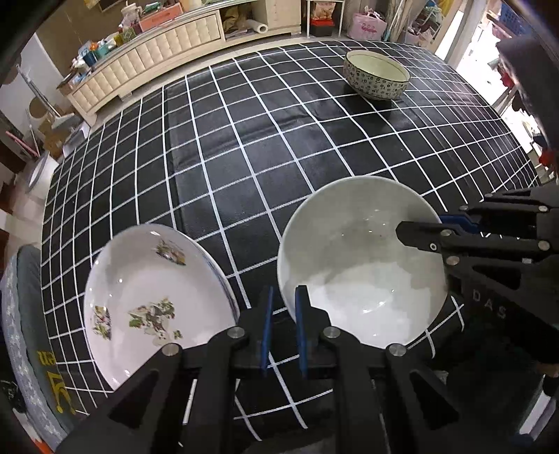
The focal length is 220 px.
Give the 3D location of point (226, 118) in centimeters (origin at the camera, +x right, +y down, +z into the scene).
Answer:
(-7.9, -16.3, 26.1)

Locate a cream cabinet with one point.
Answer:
(157,59)

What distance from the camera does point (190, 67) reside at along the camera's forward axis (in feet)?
3.353

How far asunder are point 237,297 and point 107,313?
0.149m

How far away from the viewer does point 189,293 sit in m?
0.170

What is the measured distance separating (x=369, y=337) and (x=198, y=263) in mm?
139

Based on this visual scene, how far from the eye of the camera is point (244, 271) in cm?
20.0

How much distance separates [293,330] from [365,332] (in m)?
0.072

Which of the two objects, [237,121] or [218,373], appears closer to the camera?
[218,373]

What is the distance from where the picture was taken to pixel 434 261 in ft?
0.387

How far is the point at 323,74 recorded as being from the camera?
291 mm

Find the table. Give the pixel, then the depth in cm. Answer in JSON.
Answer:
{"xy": [245, 157], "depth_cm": 23.8}

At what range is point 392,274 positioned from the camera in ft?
0.487

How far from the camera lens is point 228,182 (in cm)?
22.9

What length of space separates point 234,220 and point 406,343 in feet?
0.616

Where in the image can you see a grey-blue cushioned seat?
[21, 314]

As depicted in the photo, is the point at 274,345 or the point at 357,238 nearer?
the point at 357,238

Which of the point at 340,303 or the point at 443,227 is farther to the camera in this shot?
the point at 340,303

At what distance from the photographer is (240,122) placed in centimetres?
25.7

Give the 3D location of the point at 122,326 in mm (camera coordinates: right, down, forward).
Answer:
(-167, 96, 161)

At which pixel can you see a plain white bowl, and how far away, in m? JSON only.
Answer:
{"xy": [360, 265], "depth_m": 0.158}
